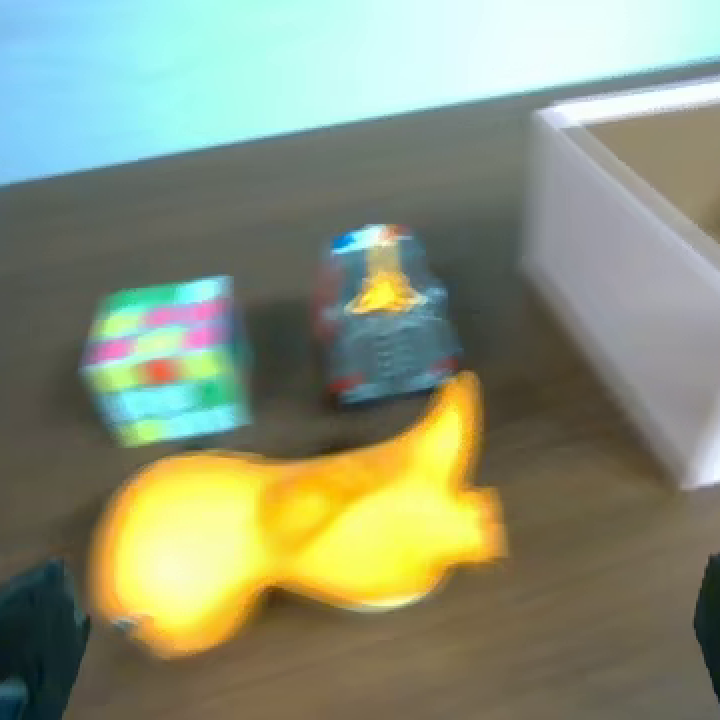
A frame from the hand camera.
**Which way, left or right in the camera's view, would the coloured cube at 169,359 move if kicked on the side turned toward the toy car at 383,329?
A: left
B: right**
A

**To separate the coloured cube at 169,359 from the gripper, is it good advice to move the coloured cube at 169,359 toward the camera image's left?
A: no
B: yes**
B

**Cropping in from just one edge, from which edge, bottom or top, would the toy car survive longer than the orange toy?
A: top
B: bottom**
B

